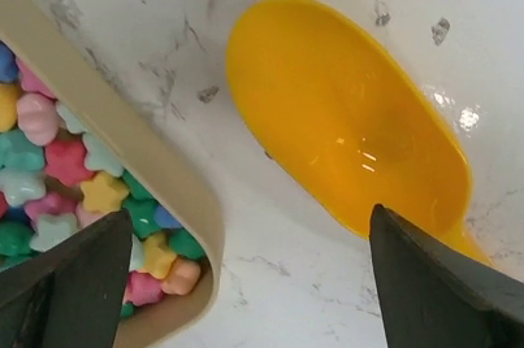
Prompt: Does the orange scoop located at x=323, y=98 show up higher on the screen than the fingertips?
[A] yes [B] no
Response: [A]

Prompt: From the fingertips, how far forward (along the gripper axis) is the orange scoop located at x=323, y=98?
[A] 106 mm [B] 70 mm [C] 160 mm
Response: [B]

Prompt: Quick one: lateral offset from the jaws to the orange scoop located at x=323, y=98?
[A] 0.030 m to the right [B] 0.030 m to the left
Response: [A]

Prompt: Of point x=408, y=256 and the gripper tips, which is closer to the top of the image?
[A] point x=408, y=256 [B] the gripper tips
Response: [B]

